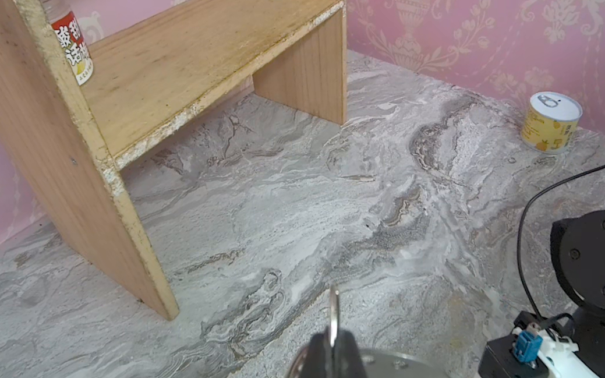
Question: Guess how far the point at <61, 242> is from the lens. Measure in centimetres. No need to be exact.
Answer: 56 cm

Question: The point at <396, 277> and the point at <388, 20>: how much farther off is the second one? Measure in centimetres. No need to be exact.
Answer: 36 cm

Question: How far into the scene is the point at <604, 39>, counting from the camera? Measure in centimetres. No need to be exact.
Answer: 59 cm

